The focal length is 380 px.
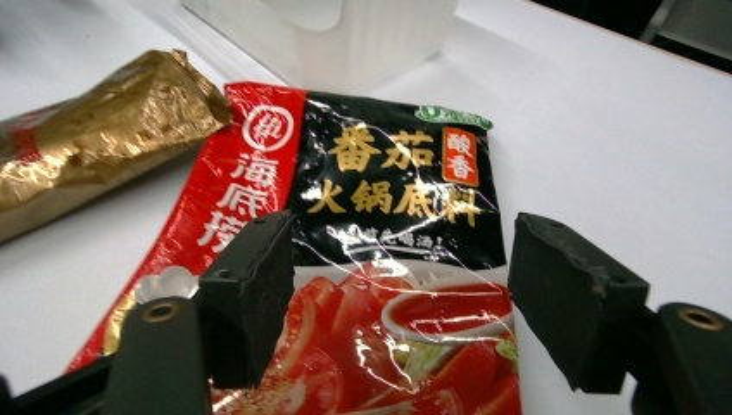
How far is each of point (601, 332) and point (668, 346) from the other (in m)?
0.011

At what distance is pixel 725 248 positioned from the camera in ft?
0.625

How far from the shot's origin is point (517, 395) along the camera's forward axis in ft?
0.390

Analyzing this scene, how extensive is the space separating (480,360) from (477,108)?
179mm

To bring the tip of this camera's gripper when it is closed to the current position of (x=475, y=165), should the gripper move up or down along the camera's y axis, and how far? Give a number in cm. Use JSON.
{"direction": "up", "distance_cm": 2.6}

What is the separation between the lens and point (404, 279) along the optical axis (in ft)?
0.477

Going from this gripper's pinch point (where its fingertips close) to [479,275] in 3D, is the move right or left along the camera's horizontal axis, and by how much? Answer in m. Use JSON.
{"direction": "right", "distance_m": 0.035}

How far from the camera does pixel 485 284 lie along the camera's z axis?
14.4 cm

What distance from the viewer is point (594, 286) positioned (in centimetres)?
6.8

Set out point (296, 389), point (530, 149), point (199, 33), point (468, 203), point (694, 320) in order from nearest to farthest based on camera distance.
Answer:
point (694, 320)
point (296, 389)
point (468, 203)
point (530, 149)
point (199, 33)

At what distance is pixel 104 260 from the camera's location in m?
0.170

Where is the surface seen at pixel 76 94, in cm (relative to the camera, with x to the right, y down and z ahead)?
(-18.9, -7.4, 24.4)

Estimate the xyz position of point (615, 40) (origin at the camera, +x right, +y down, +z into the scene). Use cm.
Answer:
(21.8, -14.5, 32.5)

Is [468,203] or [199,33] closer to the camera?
[468,203]

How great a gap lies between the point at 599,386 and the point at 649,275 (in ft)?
0.462

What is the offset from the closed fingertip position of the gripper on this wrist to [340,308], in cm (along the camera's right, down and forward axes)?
(-1.8, 3.1, 2.6)

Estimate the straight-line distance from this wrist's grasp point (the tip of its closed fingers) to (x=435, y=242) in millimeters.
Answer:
47

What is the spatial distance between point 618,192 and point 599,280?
178 mm

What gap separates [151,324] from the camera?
6.1cm

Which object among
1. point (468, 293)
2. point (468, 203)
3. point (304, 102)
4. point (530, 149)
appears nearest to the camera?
point (468, 293)

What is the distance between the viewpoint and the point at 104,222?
0.599ft

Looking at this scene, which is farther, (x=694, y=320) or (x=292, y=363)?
(x=292, y=363)

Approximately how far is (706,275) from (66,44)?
43.2 cm

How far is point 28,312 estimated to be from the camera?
0.154m

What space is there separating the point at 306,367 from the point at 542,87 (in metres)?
0.255

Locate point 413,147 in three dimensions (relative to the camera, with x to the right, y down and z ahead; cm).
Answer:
(2.2, -2.8, 17.6)
